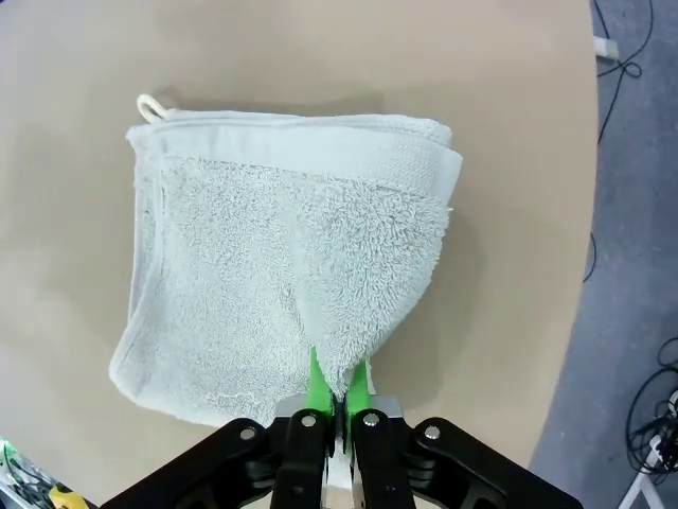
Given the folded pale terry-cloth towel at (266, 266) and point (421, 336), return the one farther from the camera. point (421, 336)
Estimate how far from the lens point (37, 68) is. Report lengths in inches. 8.8
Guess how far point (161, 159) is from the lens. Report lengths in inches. 7.1
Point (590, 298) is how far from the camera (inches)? 39.2
